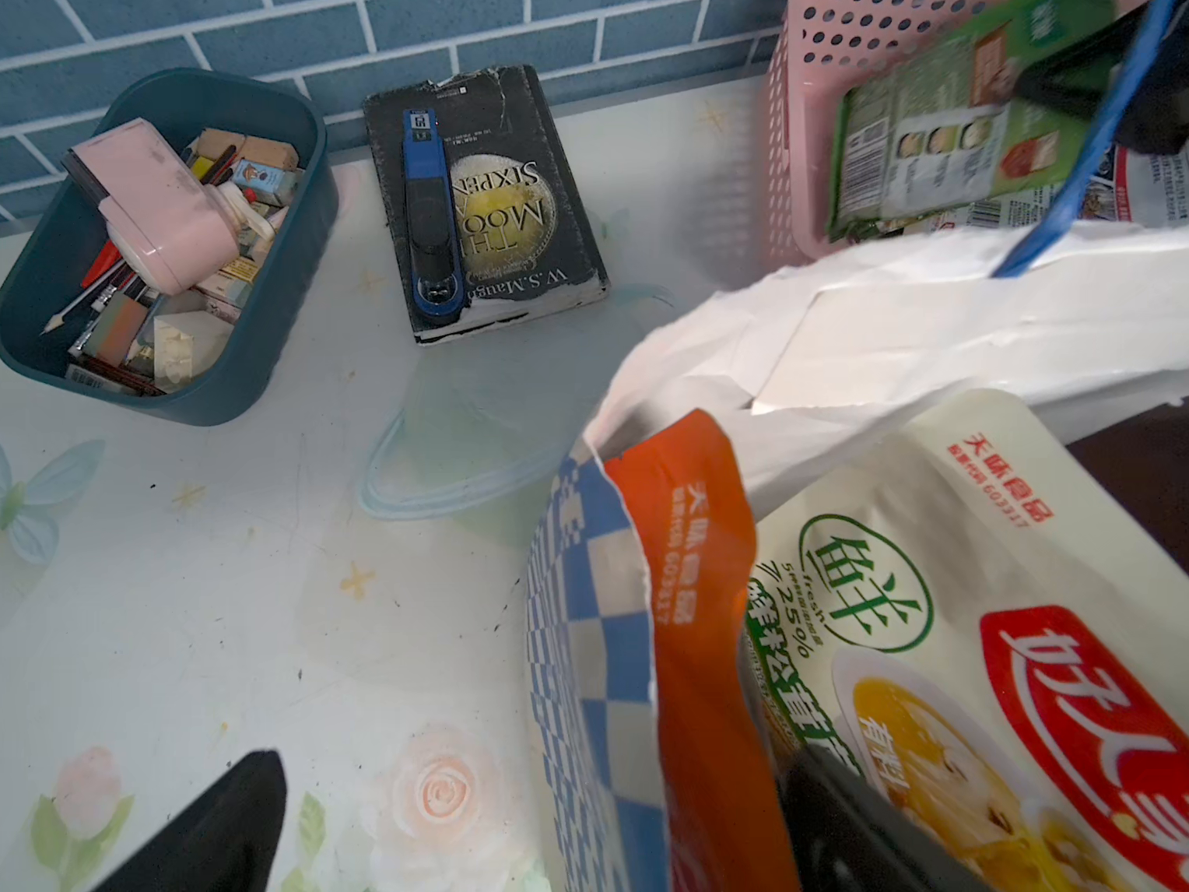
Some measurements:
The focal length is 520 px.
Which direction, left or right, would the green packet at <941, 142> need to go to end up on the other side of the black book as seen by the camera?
Left.
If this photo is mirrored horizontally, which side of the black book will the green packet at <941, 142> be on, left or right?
Left.
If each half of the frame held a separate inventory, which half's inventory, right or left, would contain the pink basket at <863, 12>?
Right.
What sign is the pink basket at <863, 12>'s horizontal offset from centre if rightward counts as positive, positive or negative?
Positive.
